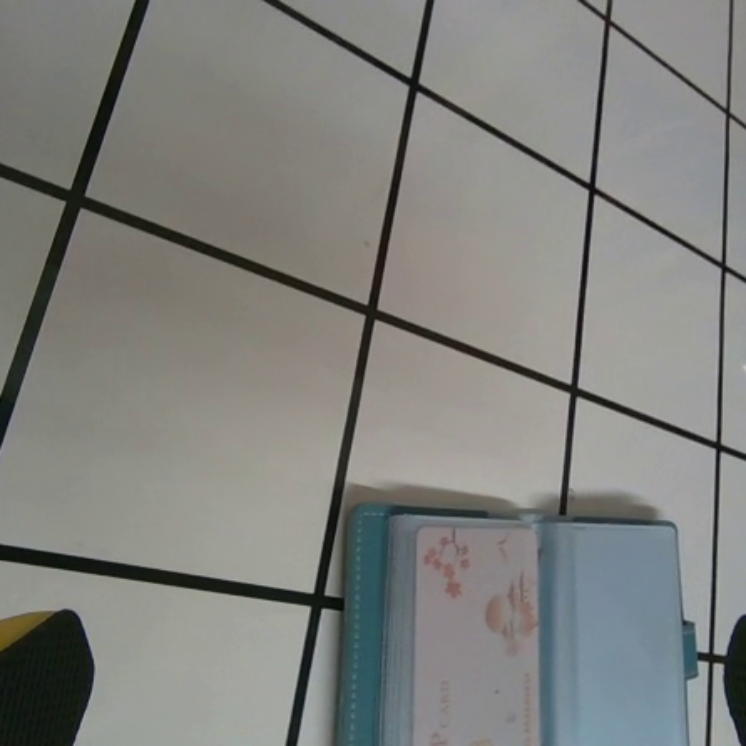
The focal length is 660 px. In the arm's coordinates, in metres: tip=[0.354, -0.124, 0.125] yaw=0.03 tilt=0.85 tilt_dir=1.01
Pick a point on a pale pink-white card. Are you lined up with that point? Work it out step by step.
Pale pink-white card: at (464, 654)
Where the gripper would land if lowered straight down: (190, 595)
Gap right in the image ~ 0.086 m
Gap up in the image ~ -0.022 m
Image right, in the arm's axes = (cos(yaw), sin(yaw)) = (cos(0.03), sin(0.03)) = (1.000, 0.030)
Image up, in the arm's axes = (-sin(yaw), cos(yaw)) = (-0.030, 1.000)
Move = gap right * image right + gap up * image up = 0.086 * (1.000, 0.030) + (-0.022) * (-0.030, 1.000) = (0.087, -0.019) m
Target = tip + move = (0.354, -0.124) + (0.087, -0.019) = (0.441, -0.143) m
Length of the move = sqrt(0.087**2 + (-0.019)**2) = 0.089 m
Lined up (within 0.02 m)? 0.089 >= 0.02, so no
